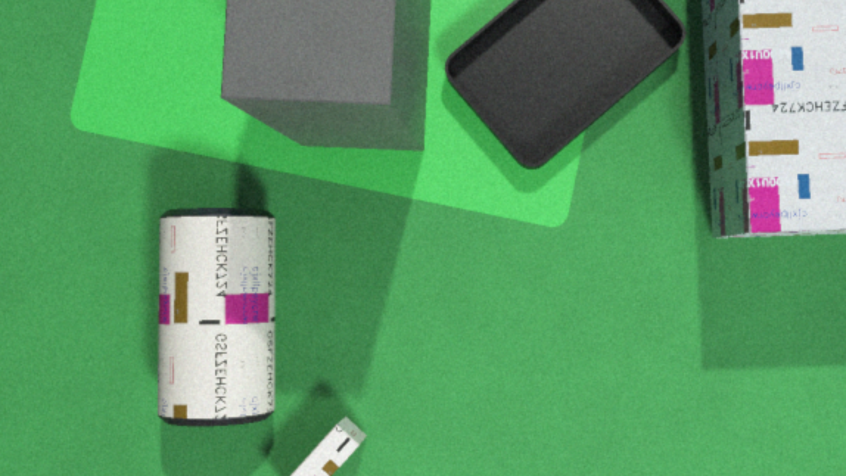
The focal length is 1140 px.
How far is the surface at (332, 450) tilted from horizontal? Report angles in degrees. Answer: Approx. 0 deg.
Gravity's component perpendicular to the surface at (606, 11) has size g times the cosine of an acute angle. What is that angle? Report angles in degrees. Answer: Approx. 0 deg.
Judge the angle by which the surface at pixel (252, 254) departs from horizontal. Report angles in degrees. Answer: Approx. 51 deg.
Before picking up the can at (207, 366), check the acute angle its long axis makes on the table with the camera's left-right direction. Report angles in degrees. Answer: Approx. 90 deg.
